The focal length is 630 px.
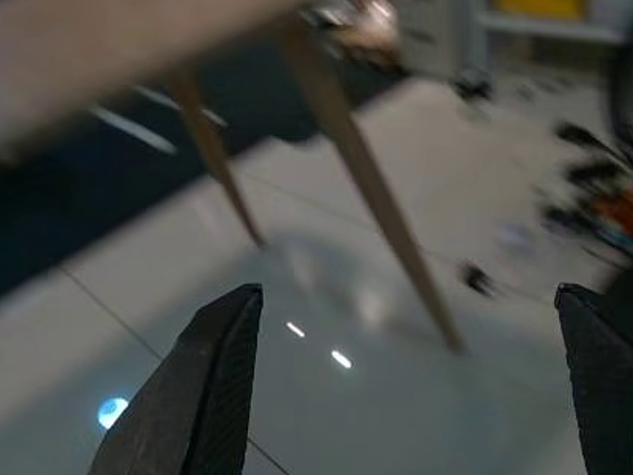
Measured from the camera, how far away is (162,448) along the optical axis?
74 mm

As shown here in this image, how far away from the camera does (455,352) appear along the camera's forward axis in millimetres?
1071

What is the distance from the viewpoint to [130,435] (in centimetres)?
7.8

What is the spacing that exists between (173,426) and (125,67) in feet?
1.811

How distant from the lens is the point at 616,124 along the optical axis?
80.9 centimetres

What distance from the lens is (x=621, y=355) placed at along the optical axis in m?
0.088

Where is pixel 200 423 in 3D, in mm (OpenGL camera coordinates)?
(-14, -23, -78)

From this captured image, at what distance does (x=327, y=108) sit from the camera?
796 mm

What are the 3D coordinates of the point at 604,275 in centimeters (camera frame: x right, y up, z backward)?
(52.1, -6.9, -111.6)

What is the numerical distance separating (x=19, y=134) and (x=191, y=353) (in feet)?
1.609

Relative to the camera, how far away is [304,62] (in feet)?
2.490

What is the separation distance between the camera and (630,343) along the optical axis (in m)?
0.088

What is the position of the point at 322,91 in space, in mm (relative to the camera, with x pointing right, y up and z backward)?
(8, 180, -781)

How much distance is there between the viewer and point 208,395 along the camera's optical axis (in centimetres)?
8.1
